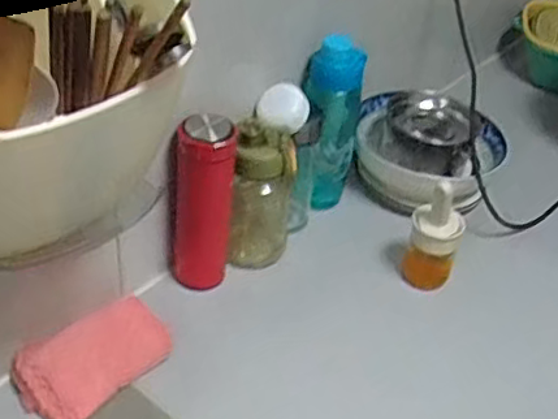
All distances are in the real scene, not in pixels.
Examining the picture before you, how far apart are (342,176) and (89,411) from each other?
1.560 ft

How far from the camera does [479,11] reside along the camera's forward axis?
133.2 centimetres

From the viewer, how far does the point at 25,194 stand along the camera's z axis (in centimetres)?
56.4

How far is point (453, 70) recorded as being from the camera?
1.20 metres

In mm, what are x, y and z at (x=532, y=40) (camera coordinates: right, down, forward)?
(476, -316, 1366)

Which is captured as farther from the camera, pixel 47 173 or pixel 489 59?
pixel 489 59

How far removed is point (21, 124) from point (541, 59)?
1.11 meters

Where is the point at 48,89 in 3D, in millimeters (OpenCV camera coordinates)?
(-147, -77, 478)

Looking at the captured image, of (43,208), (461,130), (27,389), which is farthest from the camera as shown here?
(461,130)

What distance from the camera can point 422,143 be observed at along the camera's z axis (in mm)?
1035

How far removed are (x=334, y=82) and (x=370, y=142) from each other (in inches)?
7.06

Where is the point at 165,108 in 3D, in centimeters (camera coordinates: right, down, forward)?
(-9.3, -8.3, 61.4)

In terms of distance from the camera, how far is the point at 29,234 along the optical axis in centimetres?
61.0

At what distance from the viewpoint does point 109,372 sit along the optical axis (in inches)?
30.54

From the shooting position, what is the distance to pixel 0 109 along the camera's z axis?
1.542 ft

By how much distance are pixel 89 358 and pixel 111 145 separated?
0.914 ft

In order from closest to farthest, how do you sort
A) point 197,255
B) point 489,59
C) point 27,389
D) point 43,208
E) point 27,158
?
point 27,158 → point 43,208 → point 27,389 → point 197,255 → point 489,59

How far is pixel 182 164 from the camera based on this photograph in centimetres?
80.7

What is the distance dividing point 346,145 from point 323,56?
132mm

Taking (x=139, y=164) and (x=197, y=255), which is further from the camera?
(x=197, y=255)

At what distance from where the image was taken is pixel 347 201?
106.6cm

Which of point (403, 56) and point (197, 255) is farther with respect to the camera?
point (403, 56)

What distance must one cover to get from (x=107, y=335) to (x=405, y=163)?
48.6 cm
